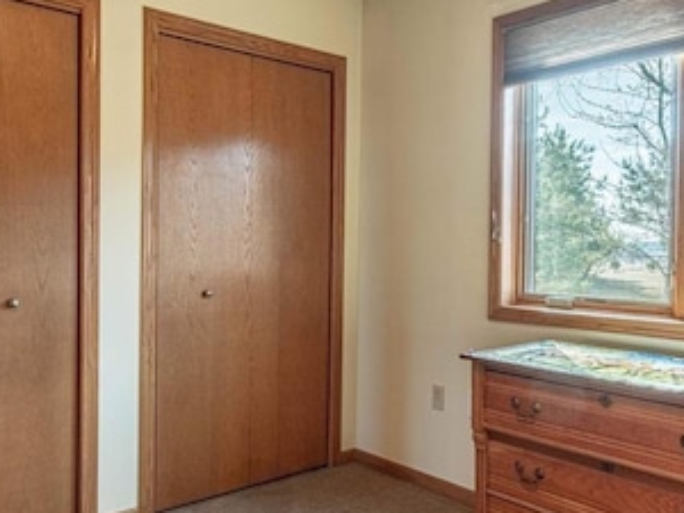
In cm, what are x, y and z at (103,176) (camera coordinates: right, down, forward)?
(-95, -32, 283)

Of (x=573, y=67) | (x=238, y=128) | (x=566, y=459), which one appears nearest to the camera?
(x=566, y=459)

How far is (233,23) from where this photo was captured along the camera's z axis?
3.18 meters

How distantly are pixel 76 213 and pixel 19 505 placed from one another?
1.13 meters

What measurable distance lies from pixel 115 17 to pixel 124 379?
58.7 inches

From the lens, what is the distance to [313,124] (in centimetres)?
350

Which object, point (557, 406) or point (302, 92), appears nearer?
point (557, 406)

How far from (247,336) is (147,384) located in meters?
0.53

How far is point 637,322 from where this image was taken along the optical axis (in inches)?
94.3

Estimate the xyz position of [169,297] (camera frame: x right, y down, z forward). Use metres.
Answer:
(-0.75, 0.18, 3.06)

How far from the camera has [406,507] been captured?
3.06 metres

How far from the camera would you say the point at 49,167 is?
2716mm

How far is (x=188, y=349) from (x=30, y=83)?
4.16ft

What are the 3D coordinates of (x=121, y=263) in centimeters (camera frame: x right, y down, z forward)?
(-90, 3, 289)

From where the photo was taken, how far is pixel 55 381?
2761mm

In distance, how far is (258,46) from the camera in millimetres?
3257

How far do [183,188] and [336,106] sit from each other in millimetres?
956

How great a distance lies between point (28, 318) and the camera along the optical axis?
2687 millimetres

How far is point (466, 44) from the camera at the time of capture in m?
3.05

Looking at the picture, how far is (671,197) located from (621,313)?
476 mm

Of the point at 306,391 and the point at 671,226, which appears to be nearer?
the point at 671,226

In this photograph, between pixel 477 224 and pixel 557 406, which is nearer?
pixel 557 406

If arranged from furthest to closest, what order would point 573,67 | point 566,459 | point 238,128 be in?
point 238,128 > point 573,67 > point 566,459
